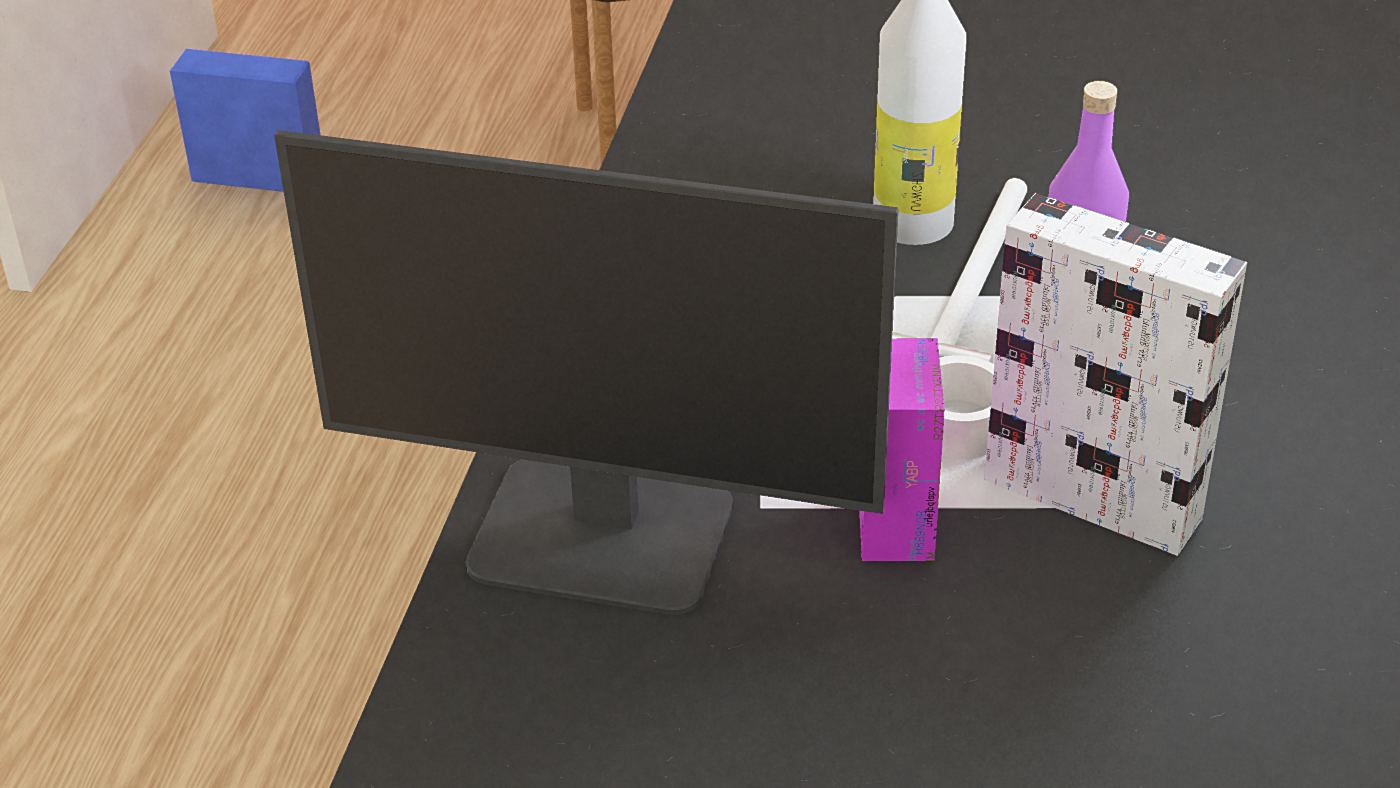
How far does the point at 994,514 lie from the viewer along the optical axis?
2056 mm

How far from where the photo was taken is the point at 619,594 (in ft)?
6.466

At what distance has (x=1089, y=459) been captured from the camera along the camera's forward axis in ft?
6.561

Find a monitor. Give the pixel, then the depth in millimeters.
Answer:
[597,349], 1892 millimeters

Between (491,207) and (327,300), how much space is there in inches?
7.95

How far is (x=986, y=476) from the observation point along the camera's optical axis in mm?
2085

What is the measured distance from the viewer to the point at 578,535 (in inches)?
79.93

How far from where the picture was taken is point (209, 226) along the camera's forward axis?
3.623 m

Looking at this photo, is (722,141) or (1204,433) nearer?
(1204,433)

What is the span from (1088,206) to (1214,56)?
662mm

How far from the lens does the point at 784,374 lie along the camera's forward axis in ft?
6.099

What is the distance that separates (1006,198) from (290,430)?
1272mm

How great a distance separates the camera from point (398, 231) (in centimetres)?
186.2

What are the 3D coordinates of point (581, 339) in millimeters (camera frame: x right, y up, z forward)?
(-101, 46, 1889)

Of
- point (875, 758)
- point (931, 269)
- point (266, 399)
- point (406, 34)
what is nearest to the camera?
point (875, 758)

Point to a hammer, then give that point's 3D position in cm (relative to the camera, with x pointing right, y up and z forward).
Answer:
[976,275], at (28.7, 12.3, 229.6)

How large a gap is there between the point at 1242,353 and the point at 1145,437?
0.331 meters

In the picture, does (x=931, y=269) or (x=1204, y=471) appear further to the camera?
(x=931, y=269)

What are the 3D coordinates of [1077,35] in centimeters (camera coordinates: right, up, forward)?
(46.1, 43.8, 270.7)
